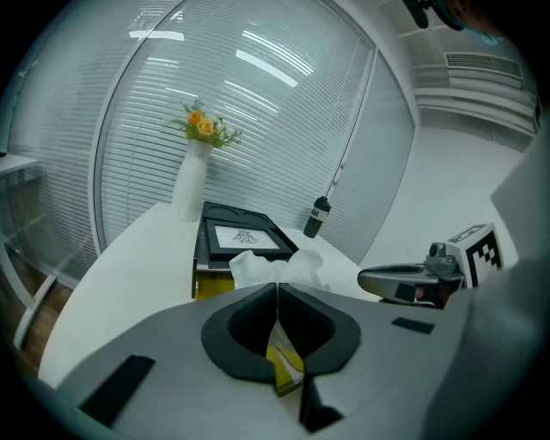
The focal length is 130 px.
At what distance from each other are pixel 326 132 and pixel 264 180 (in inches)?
15.94

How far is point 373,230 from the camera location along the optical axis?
1.183 metres

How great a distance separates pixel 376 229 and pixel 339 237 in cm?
69.6

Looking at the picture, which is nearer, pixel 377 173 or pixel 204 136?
pixel 204 136

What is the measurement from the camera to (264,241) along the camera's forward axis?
26.0 centimetres

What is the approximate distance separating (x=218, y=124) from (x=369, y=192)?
1.076 meters

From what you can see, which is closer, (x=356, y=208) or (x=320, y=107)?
(x=320, y=107)

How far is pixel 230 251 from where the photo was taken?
0.185 metres

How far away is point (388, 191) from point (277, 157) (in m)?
1.220

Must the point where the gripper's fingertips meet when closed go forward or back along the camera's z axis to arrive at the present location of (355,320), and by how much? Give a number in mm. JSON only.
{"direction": "back", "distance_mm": 67}

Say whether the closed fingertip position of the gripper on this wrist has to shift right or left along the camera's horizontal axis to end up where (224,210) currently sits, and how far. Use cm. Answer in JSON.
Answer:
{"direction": "left", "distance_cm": 14.4}

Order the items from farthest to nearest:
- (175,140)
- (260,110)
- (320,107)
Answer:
(320,107)
(260,110)
(175,140)

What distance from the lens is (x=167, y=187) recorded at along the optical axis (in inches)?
15.29

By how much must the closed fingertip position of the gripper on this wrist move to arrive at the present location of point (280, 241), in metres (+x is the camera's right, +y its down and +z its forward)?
(0.002, -0.005, 0.175)

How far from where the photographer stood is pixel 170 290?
0.476 ft

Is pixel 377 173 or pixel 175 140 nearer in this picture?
pixel 175 140

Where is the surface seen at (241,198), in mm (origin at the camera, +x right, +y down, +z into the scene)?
(-147, -90, 527)

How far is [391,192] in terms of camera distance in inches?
42.56

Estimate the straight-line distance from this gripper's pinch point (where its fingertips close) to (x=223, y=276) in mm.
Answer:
152

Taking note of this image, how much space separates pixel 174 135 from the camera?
33.3cm

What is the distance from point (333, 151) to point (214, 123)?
59.2cm

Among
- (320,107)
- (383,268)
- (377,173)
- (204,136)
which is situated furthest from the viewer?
(377,173)

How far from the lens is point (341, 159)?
2.115 feet

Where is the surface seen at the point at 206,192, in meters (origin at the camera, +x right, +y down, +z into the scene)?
(-0.269, -0.103, 0.461)

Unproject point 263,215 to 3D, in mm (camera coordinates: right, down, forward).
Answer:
(-41, -14, 413)

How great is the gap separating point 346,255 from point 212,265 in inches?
49.14

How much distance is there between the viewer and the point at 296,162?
56.4cm
